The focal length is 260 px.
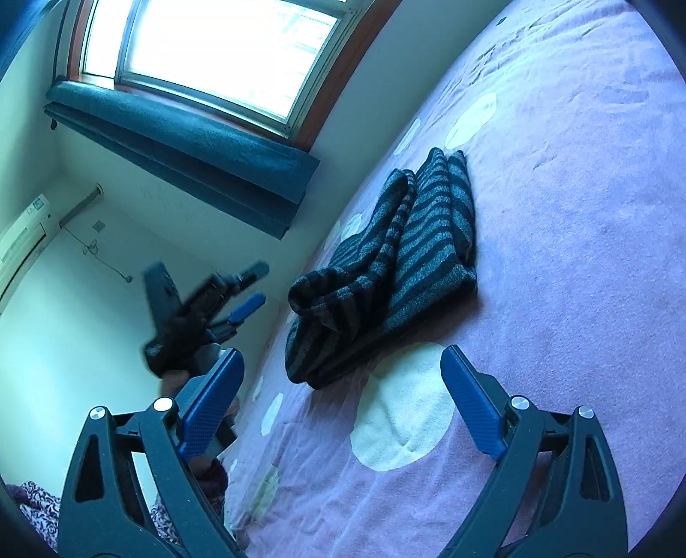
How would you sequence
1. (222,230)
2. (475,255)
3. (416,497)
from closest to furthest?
(416,497), (475,255), (222,230)

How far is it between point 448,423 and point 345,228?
68.9 centimetres

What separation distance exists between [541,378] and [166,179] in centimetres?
121.1

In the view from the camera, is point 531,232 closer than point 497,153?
Yes

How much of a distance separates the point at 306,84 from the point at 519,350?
98.5cm

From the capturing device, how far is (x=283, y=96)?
84.1cm

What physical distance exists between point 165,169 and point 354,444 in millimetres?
1134

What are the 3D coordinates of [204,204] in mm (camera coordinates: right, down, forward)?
(-675, -373, 1143)

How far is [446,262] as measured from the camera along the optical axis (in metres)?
0.151

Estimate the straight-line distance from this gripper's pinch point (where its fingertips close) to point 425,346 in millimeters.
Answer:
67

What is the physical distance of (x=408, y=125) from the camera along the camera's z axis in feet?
2.161

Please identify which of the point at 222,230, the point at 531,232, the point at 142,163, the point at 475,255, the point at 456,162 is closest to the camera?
the point at 531,232

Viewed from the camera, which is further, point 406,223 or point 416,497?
point 406,223

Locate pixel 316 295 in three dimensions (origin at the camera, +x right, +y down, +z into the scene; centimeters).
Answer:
(-1.9, 1.2, 20.5)

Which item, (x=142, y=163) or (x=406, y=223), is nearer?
(x=406, y=223)

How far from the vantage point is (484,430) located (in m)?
0.065

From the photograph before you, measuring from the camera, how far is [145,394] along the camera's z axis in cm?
91.7

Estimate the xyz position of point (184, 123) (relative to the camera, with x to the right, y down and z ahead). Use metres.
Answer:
(-0.603, -0.599, 0.752)

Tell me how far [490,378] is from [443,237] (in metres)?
0.111

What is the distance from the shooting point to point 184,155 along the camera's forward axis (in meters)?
0.816

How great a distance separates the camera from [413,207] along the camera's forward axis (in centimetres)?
24.7

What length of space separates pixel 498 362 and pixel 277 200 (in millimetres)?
927

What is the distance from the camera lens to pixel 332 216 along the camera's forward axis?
1.011 meters

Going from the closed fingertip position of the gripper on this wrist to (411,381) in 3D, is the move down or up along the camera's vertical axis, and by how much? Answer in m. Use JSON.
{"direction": "down", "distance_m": 0.028}

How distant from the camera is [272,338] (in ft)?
3.887

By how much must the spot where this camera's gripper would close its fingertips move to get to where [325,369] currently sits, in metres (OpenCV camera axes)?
(-0.017, 0.053, 0.127)

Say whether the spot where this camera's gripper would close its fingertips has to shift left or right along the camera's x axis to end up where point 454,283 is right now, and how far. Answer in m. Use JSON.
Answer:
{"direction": "right", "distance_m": 0.064}
